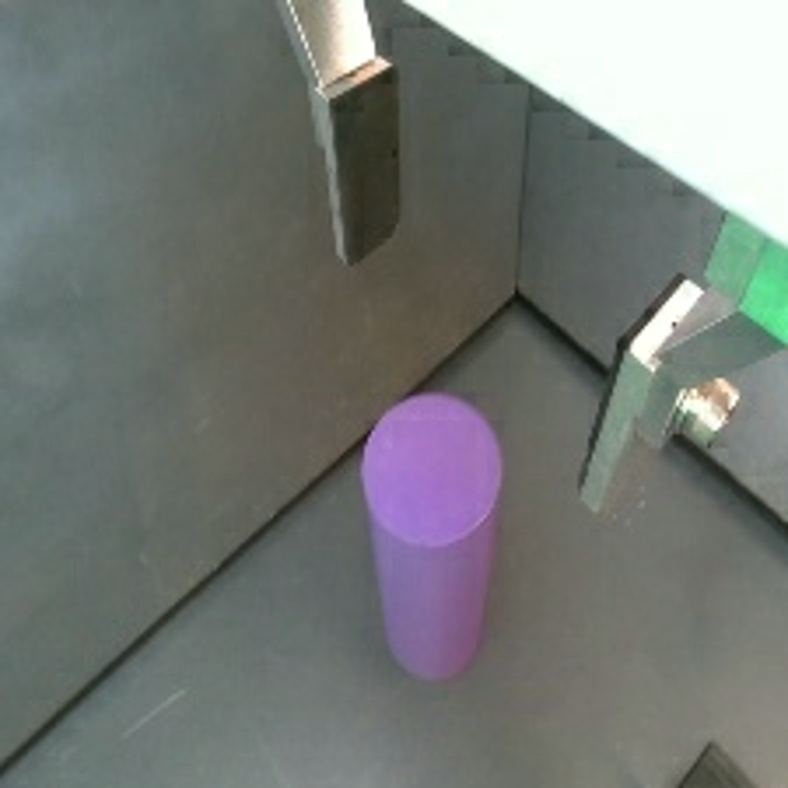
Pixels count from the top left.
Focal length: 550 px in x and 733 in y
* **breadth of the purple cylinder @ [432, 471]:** 0.044 m
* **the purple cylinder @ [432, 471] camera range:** 0.195 m
